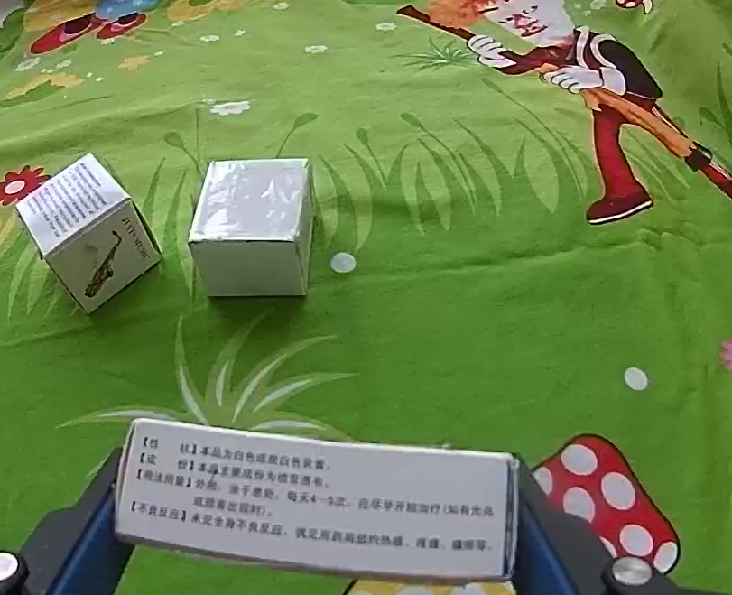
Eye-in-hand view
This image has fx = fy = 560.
<question>Which is at a greater distance from the camera, the spot at 438,380 or the spot at 591,232?</question>
<answer>As for the spot at 438,380 and the spot at 591,232, the farther away is the spot at 591,232.</answer>
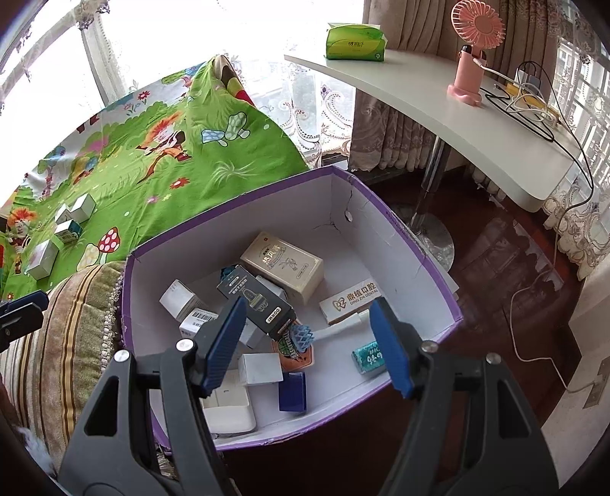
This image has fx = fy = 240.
<question>Which is at a greater distance from the camera, the spot at 250,187 or the spot at 360,420?</question>
<answer>As for the spot at 250,187 and the spot at 360,420, the farther away is the spot at 360,420.</answer>
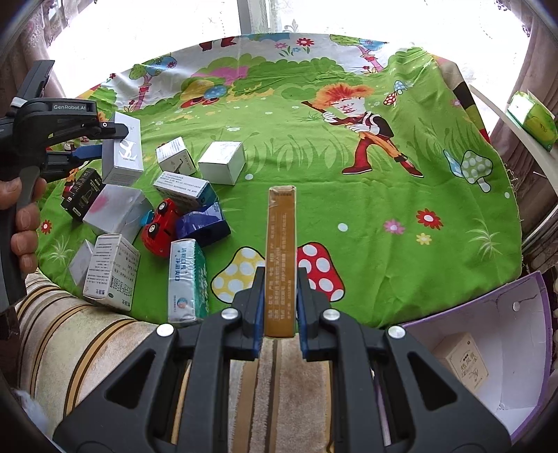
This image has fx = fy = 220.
<question>Which is at a greater distance from the camera, the spot at 203,91 or the spot at 320,202?</question>
<answer>As for the spot at 203,91 and the spot at 320,202, the farther away is the spot at 203,91.</answer>
